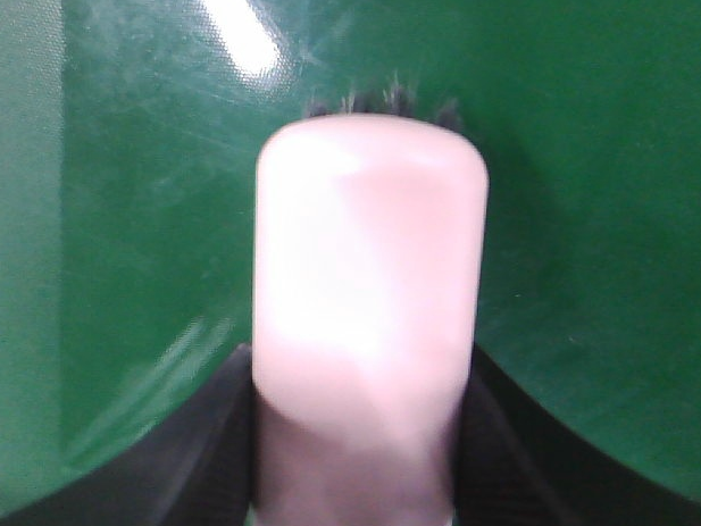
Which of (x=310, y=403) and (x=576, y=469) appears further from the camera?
(x=310, y=403)

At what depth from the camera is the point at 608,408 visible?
208 mm

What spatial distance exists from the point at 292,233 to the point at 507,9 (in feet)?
0.355

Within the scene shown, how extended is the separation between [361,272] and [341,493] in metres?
0.043

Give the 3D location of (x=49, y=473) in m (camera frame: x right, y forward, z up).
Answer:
(-0.131, 0.248, -0.091)

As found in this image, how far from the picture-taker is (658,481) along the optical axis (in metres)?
0.217

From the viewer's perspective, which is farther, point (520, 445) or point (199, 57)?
point (199, 57)

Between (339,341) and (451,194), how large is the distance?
3.2 centimetres

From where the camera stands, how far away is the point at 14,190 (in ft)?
0.654

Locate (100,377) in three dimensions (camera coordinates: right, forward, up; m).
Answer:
(-0.099, 0.226, -0.046)

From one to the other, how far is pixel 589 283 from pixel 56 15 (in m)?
0.193

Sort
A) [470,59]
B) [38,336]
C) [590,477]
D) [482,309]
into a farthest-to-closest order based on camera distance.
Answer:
[38,336], [482,309], [470,59], [590,477]

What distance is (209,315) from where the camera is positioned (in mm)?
211

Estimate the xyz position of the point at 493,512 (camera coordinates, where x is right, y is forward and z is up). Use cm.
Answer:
(2.4, 9.6, -4.2)

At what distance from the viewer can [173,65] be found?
6.97 inches

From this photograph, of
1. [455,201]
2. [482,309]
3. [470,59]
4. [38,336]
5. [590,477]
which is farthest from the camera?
[38,336]

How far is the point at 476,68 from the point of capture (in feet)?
0.548

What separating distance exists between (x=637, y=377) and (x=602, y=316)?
2.8 centimetres

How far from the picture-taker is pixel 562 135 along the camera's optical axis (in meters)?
0.172

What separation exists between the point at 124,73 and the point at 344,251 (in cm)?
12.5

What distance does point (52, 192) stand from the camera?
19.8cm

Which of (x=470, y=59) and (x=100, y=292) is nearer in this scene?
(x=470, y=59)

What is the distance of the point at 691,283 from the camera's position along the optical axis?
0.186 m
